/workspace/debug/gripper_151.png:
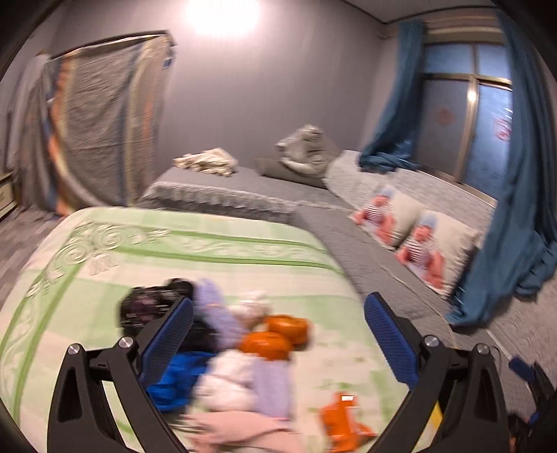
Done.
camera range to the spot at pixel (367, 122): 217.5 centimeters
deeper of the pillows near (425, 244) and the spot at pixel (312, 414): the pillows near (425, 244)
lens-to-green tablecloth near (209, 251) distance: 43.8 centimeters
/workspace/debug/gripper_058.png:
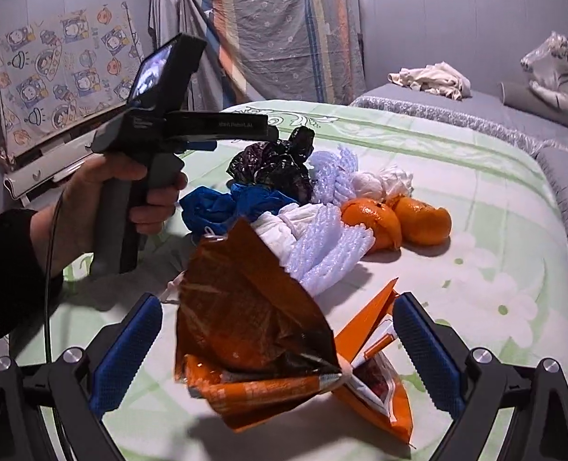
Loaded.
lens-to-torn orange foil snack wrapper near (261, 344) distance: 10.5 centimeters
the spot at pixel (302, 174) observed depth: 27.5 centimeters
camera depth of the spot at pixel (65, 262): 21.4 centimeters
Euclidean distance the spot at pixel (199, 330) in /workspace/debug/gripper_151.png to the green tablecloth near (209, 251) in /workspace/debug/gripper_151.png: 24.1 centimeters
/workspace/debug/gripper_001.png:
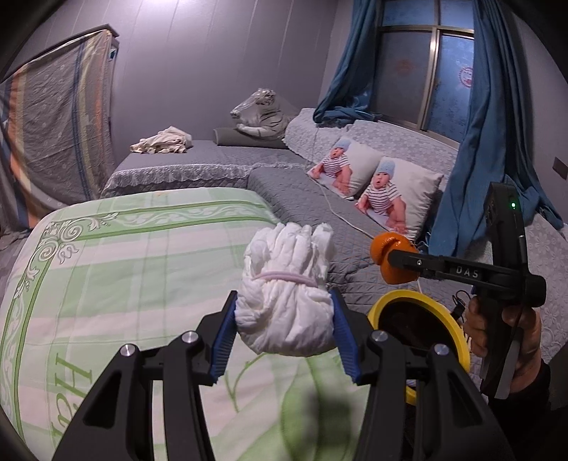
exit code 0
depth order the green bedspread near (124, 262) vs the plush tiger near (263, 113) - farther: the plush tiger
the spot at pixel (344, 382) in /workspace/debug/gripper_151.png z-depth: 23.2 centimeters
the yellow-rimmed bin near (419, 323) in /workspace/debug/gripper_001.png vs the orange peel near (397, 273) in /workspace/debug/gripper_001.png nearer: the orange peel
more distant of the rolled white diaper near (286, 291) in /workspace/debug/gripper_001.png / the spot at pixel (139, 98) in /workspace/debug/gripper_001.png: the spot at pixel (139, 98) in /workspace/debug/gripper_001.png
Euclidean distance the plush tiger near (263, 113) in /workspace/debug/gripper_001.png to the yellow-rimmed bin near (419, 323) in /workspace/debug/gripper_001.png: 211.5 centimeters
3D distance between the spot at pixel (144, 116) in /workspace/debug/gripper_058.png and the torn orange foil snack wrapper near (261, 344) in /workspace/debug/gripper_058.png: 17.7 centimeters
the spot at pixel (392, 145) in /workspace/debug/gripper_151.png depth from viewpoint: 161.8 centimeters
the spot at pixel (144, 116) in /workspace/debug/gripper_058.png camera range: 18.3 centimeters
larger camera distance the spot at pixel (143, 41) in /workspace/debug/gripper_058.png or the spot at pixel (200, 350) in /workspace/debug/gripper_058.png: the spot at pixel (143, 41) in /workspace/debug/gripper_058.png
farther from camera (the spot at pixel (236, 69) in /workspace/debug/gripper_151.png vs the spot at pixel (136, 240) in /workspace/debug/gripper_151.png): the spot at pixel (236, 69) in /workspace/debug/gripper_151.png
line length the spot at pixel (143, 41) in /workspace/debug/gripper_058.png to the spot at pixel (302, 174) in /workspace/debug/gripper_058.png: 319.6 centimeters
